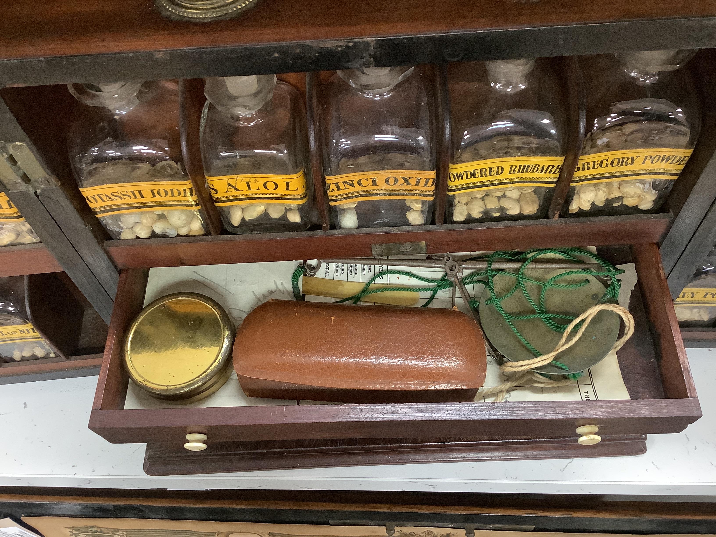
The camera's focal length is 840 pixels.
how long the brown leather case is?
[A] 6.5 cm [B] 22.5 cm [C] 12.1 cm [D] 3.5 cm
C
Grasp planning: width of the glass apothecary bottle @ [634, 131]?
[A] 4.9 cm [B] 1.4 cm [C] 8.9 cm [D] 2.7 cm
A
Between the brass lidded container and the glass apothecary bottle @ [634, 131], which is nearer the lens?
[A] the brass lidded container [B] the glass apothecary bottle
B
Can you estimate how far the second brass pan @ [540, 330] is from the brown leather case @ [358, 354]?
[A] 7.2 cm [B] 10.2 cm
B
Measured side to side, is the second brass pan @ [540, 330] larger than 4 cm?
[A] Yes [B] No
A
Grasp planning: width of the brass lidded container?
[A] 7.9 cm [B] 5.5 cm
B
